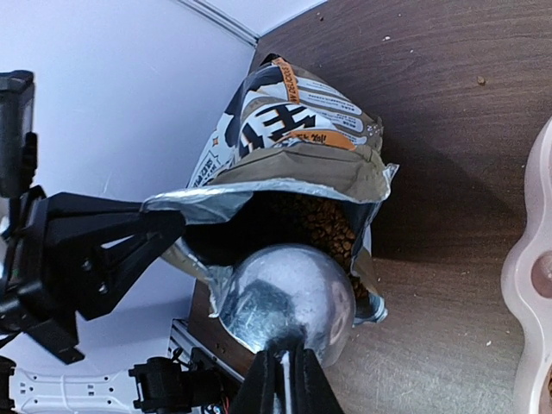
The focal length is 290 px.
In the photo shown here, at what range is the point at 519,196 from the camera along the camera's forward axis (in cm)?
20.2

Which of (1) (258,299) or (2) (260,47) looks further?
(2) (260,47)

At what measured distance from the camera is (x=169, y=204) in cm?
15.8

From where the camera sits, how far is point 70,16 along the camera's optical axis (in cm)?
40.1

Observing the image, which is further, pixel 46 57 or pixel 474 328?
pixel 46 57

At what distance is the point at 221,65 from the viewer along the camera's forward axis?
648 mm

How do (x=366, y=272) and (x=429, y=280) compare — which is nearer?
(x=366, y=272)

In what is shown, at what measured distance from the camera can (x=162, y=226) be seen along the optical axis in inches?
6.28

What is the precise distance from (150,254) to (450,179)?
0.889 ft

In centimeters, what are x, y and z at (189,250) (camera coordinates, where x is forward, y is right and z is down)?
(19.1, -6.1, 3.1)

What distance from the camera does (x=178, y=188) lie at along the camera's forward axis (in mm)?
597

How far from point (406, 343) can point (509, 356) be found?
103 millimetres

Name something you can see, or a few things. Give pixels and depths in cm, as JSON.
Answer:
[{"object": "rounded metal scoop", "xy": [289, 297], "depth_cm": 9.5}]

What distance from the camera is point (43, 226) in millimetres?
114

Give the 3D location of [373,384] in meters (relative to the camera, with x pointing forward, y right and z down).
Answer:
(0.254, 0.097, 0.186)

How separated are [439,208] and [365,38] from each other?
29.2cm

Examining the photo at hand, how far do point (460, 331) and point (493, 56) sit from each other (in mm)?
291

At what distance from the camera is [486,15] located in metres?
0.245
